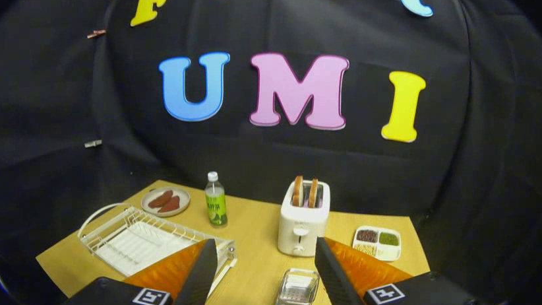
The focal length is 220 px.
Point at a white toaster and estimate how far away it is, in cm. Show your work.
Pixel: (301, 221)
Edges: (280, 215), (326, 221)
Size in the image = sqrt((326 - 280)^2 + (221 - 215)^2) = 46 px
Actual size ≈ 11.0 cm
Distance = focal length * actual size / size in the image = 220 * 11.0 / 46 = 52.6 cm
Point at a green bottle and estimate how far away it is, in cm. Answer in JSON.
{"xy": [216, 195], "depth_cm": 60.7}
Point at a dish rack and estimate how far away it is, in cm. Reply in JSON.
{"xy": [137, 237], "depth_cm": 54.0}
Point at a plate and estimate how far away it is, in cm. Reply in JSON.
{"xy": [154, 193], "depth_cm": 79.6}
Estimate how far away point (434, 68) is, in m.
0.568
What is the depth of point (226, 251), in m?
0.478
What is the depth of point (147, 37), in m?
0.727
